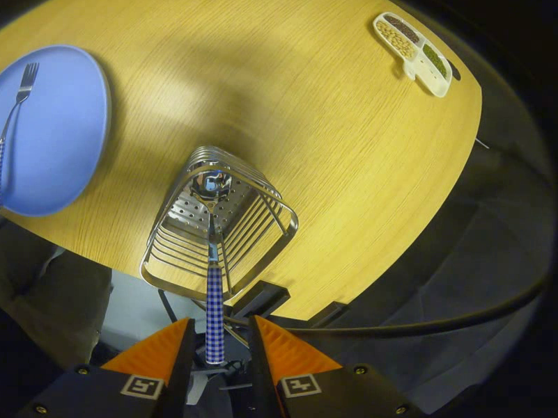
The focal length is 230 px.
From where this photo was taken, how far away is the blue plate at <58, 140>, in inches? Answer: roughly 5.2 in
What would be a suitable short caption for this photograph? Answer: Tableware on a wooden table
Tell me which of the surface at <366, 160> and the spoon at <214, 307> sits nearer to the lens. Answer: the spoon at <214, 307>
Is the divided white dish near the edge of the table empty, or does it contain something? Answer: The divided white dish contains small items of different colours in its compartments.
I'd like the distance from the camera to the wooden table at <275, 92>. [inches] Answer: roughly 7.4 in
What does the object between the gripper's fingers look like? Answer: A blue and white checkered handle
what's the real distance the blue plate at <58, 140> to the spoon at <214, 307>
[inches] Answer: roughly 9.1 in
